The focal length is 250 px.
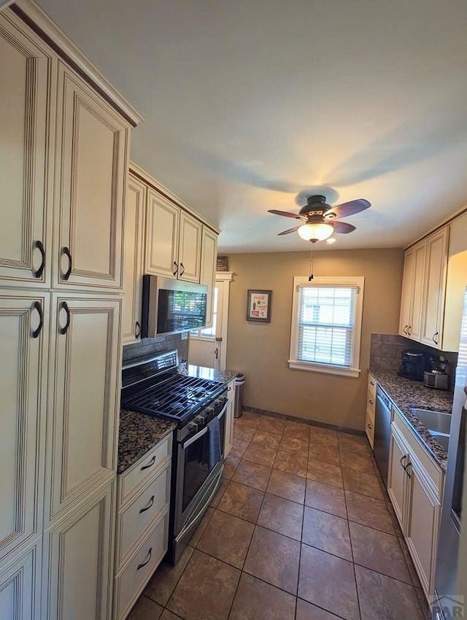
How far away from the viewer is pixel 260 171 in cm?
146

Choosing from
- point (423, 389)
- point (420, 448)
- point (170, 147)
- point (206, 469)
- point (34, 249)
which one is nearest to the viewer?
point (34, 249)

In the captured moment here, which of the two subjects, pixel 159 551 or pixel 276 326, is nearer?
pixel 159 551

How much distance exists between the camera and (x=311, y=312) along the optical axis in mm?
3537

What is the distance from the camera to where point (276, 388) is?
371cm

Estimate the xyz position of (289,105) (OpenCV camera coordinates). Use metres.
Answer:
(0.22, -0.81, 0.98)

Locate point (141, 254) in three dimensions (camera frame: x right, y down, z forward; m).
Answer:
(-0.60, -0.37, 1.61)

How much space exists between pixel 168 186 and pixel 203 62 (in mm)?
969

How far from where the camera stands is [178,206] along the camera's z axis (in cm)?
195

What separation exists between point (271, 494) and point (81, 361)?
7.03 ft

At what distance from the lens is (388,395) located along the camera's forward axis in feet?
7.41

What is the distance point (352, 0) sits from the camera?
64cm

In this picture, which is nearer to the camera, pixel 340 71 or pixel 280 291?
pixel 340 71

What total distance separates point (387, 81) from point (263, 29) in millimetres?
470

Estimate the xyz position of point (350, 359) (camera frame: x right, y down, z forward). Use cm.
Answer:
(158, 67, 332)

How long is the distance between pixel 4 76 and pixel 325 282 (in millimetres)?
3345

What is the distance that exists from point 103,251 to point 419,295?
9.48 ft

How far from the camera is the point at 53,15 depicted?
2.36 ft

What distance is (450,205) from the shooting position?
6.05 ft

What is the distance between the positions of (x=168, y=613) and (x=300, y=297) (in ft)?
10.5

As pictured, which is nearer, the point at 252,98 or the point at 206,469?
the point at 252,98

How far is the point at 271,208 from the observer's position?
2.03 m

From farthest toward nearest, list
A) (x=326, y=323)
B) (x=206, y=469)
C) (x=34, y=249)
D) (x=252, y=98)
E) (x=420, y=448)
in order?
(x=326, y=323) → (x=206, y=469) → (x=420, y=448) → (x=252, y=98) → (x=34, y=249)
